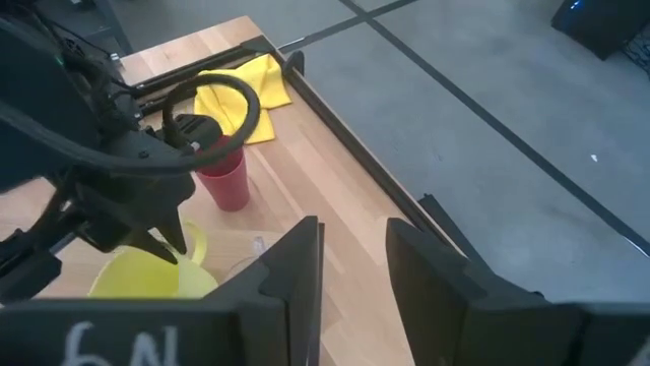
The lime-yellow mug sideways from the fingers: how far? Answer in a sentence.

Measured left/right from the fingertips, the lime-yellow mug sits 0.171 meters left.

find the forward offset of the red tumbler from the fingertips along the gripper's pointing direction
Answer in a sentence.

In the gripper's forward direction, the gap from the tips to the red tumbler measures 0.345 meters.

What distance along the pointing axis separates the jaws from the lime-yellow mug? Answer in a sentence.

Along the tool axis, the lime-yellow mug sits beyond the tool tip by 0.156 meters.

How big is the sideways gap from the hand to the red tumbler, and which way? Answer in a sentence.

Seen from the wrist camera, the red tumbler is offset from the fingertips by 0.152 meters left.

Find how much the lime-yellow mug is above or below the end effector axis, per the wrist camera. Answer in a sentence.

The up/down offset of the lime-yellow mug from the tool axis, in the gripper frame, is 0.127 meters down.

